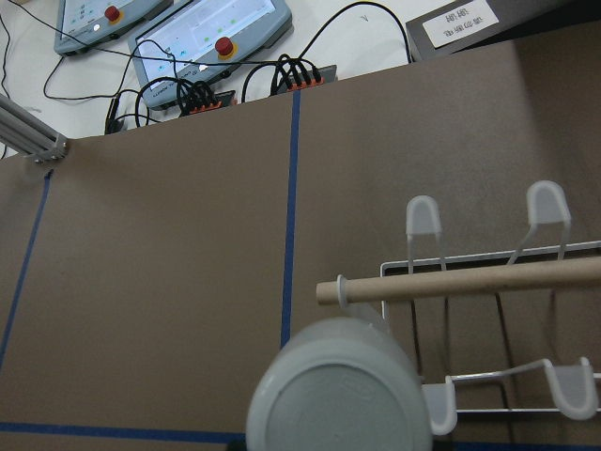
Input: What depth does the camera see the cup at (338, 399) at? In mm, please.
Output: 171mm
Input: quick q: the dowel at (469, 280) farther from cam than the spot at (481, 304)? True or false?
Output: false
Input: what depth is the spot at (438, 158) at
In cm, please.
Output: 44.6cm
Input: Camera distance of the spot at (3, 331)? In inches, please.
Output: 22.5in
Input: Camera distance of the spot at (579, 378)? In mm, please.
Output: 181mm
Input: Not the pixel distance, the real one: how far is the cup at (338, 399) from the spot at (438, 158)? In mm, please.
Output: 332mm
